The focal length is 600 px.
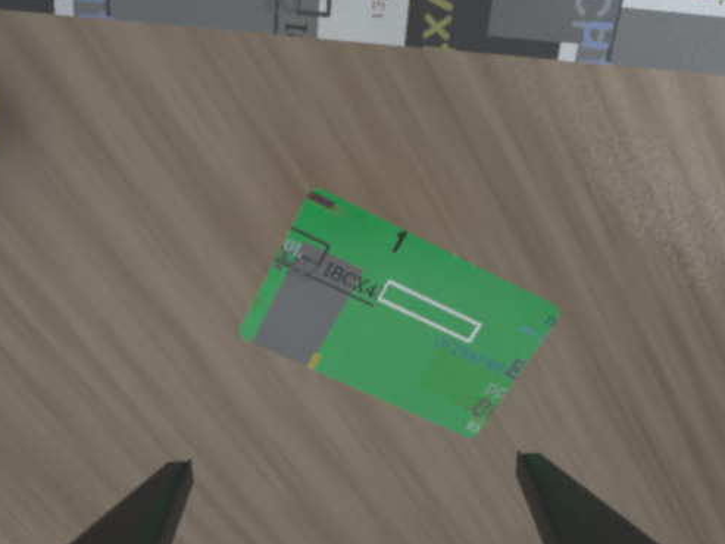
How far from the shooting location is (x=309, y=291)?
0.600ft

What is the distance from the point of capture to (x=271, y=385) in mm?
196

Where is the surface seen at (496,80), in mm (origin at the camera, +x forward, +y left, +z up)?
(161, -36, 52)

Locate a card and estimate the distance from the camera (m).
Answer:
(396, 315), 0.187 m

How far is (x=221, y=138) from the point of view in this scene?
16.6 cm

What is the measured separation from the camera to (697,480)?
21.4cm

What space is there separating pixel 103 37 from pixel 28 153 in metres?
0.039

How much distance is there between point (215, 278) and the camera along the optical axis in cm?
18.2

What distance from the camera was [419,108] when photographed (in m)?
0.163

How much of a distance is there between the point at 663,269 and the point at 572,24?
3.11 inches

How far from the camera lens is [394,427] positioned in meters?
0.203

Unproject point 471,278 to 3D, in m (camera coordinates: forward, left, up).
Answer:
(0.182, -0.033, -0.002)

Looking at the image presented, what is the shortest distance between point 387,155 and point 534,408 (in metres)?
0.098

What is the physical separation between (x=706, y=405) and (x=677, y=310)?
0.125 ft

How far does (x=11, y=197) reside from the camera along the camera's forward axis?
0.171m
